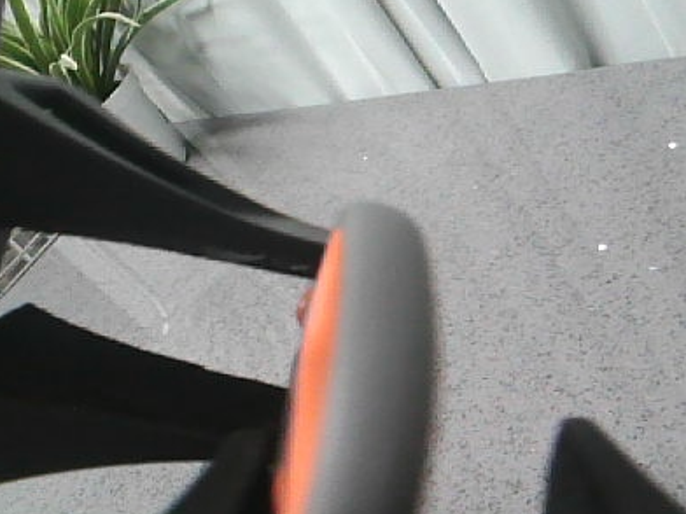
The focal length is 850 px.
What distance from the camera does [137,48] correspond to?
1.22m

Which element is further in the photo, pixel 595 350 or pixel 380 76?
pixel 380 76

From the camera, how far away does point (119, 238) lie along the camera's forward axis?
0.14 m

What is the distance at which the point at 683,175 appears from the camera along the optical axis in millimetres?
538

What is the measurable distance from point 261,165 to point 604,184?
49.2 cm

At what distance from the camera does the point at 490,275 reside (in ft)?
1.92

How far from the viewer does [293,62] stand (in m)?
0.99

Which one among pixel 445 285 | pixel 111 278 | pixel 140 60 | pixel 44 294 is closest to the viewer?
pixel 445 285

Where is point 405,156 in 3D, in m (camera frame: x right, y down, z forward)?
(0.057, -0.093, 0.790)

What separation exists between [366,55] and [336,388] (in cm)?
83.0

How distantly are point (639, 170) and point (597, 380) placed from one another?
176mm

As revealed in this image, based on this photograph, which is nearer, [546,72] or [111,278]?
[546,72]

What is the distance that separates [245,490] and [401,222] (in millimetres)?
34

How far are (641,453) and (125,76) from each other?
858mm

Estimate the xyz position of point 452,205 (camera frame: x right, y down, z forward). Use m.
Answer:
(0.087, -0.041, 0.680)

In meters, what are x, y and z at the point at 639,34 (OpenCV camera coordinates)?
(0.235, -0.177, 0.663)

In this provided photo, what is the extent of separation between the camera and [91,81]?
1037mm

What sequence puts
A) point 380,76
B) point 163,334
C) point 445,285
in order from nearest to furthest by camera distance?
point 445,285, point 163,334, point 380,76

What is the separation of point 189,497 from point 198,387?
61 mm

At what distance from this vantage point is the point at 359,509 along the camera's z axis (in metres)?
0.07

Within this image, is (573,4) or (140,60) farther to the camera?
(140,60)

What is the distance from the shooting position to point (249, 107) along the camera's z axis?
1137 millimetres

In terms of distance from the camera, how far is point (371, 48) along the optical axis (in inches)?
33.95
